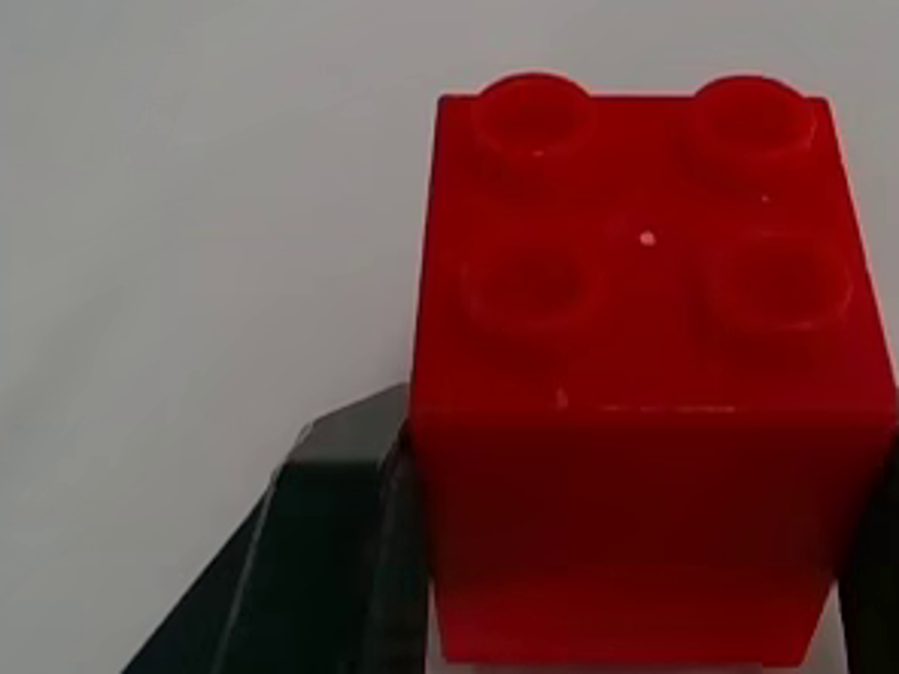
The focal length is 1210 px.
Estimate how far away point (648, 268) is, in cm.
8.3
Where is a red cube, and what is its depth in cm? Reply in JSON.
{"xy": [648, 365], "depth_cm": 7.7}
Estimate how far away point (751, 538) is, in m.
0.085
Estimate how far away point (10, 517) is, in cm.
11.8
